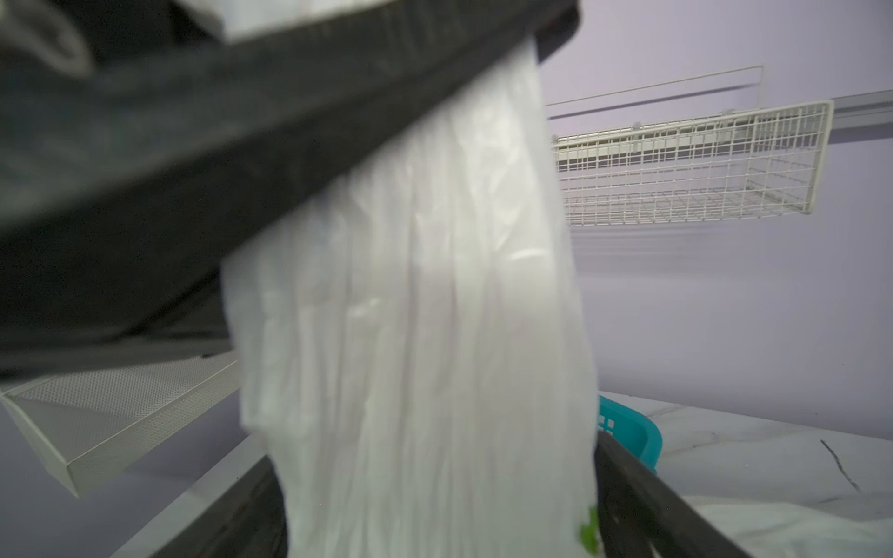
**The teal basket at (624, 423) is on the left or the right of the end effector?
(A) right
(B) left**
A

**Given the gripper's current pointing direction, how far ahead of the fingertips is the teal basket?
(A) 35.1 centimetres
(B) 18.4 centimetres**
B

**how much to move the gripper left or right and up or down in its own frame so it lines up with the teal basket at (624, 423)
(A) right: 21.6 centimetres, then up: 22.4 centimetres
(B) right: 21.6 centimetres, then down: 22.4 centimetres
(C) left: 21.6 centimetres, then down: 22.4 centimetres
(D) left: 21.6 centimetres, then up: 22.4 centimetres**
B

